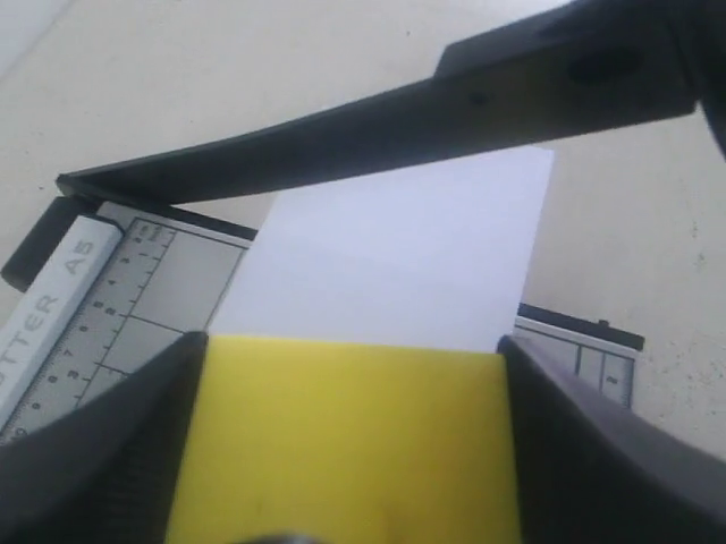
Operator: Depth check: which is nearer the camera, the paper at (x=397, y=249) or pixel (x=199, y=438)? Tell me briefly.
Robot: Pixel (x=199, y=438) is closer to the camera.
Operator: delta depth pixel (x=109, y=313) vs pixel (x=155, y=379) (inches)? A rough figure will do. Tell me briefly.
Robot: 5 inches farther.
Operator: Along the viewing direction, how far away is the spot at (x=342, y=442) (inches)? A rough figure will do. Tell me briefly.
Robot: The depth is 4 inches.
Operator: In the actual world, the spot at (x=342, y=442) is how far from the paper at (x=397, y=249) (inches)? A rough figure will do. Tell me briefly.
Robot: I get 6 inches.
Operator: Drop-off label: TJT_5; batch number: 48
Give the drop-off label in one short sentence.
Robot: The drop-off label is TJT_5.
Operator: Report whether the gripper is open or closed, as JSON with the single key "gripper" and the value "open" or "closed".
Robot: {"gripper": "open"}
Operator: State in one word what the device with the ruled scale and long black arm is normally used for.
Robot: Cutting
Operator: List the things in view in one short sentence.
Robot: There is an A5 paper cutter with a raised black arm, a white sheet of paper, a flat yellow item and dark gripper fingers on a pale surface.
